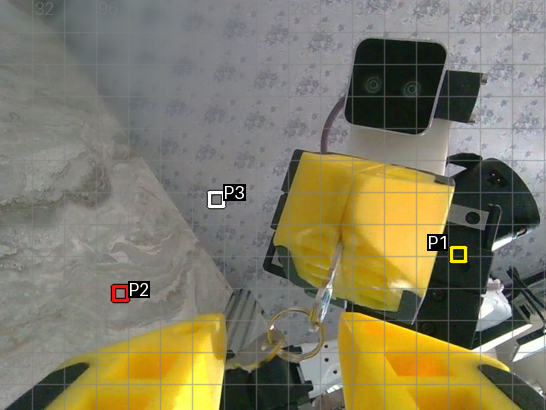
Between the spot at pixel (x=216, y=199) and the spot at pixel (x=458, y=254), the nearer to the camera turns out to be the spot at pixel (x=458, y=254).
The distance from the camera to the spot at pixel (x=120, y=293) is 452 mm.
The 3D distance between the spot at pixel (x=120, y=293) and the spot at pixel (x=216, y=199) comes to 345 mm.
